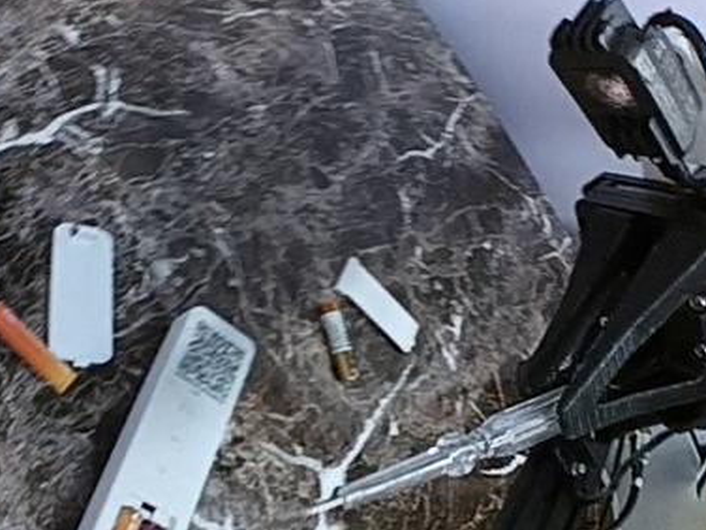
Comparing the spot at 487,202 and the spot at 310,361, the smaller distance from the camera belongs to the spot at 310,361.
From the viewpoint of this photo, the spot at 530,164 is 67.6 cm away.
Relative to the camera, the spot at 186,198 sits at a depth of 31.3 cm.
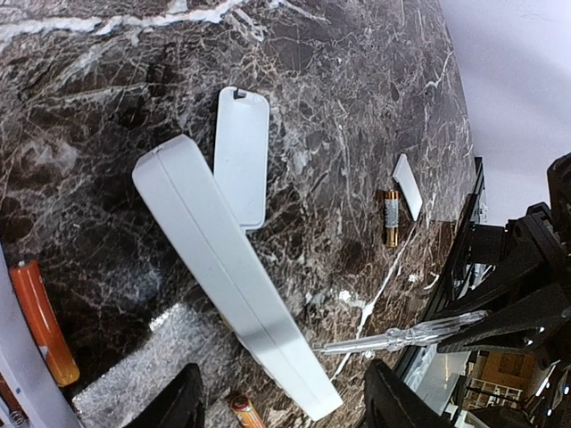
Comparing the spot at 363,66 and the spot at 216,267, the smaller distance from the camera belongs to the spot at 216,267.
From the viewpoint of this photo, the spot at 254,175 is 13.2 cm away.
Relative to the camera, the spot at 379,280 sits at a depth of 22.8 cm.
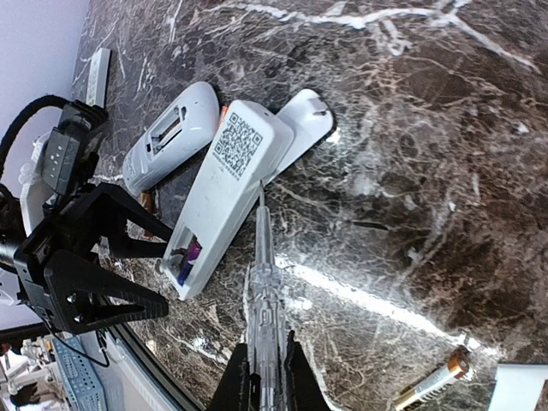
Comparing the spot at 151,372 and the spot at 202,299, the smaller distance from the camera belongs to the spot at 202,299.
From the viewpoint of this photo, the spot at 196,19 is 20.8 cm away.
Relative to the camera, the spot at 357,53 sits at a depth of 12.7 cm.
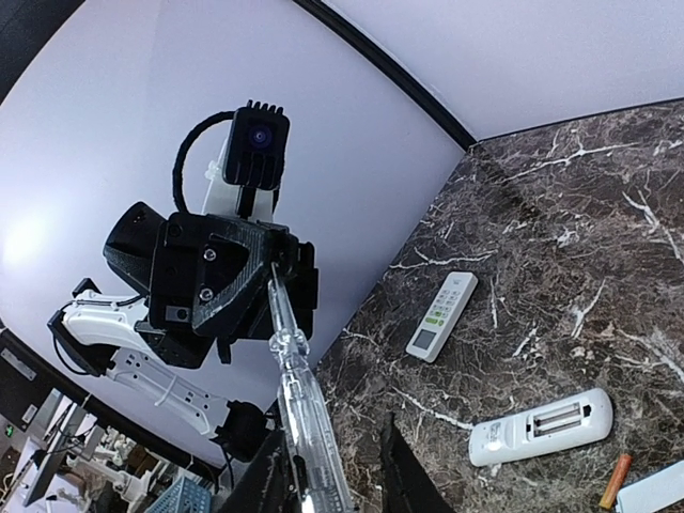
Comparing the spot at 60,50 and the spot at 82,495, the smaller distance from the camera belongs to the spot at 60,50.
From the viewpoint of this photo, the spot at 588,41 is 37.3 cm away.
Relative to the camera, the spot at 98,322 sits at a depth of 36.3 cm.
